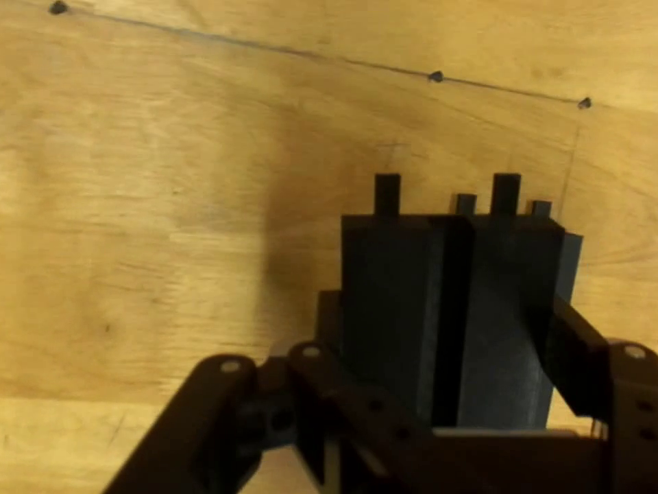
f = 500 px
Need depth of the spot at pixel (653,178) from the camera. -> 22.7 cm
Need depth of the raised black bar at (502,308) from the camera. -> 14.7 cm
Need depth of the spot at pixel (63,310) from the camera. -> 20.9 cm
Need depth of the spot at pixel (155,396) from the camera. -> 22.1 cm
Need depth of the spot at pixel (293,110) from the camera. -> 20.4 cm
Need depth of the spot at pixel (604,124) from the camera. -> 22.0 cm
